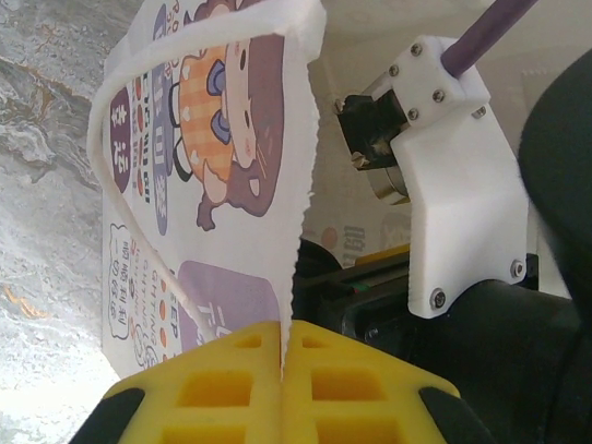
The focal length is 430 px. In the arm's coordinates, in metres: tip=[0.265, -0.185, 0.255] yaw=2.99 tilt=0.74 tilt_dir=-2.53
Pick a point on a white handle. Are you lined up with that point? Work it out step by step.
White handle: at (291, 14)
Where the gripper would land if lowered straight down: (209, 309)
Offset right in the image ≈ -0.004 m
Offset up in the image ≈ 0.067 m
Image right, in the arm's axes = (cos(yaw), sin(yaw)) = (cos(2.99), sin(2.99)) = (-0.989, 0.151)
Image up, in the arm's axes = (-sin(yaw), cos(yaw)) = (-0.151, -0.989)
Move = offset right × image right + offset up × image up = -0.004 × (-0.989, 0.151) + 0.067 × (-0.151, -0.989) = (-0.006, -0.067) m
Goal = tip + move = (0.265, -0.185) + (-0.006, -0.067) = (0.259, -0.252) m
Length of the move = √((-0.006)² + (-0.067)²) = 0.067 m
Lined up (within 0.02 m)? 0.067 ≥ 0.02, so no
